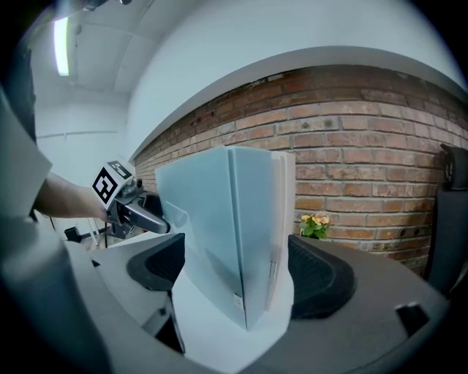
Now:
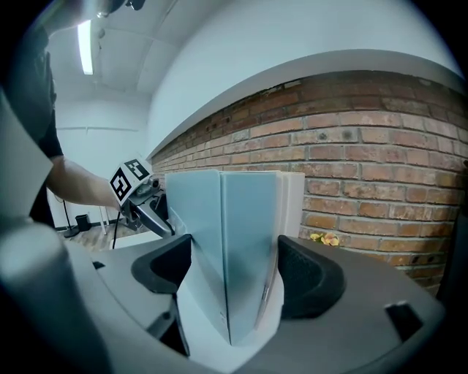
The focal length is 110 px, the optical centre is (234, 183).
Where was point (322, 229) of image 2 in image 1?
[311, 210]
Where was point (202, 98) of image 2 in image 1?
[186, 93]
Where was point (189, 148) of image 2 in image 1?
[173, 145]
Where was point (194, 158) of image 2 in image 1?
[180, 155]
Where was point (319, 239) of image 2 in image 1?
[310, 219]
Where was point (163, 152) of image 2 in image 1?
[146, 151]
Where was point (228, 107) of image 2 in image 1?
[212, 100]
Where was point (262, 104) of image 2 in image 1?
[247, 97]
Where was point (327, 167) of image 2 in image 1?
[312, 153]
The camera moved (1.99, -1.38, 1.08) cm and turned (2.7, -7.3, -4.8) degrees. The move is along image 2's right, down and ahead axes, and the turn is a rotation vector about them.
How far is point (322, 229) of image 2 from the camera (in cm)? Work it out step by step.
Same point in image 1: (311, 210)
Lens distortion: too large to triangulate
Depth ≈ 31.4 cm
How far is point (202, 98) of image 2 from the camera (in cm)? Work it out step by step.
Same point in image 1: (186, 93)
Lens distortion: too large to triangulate
Depth ≈ 49.3 cm
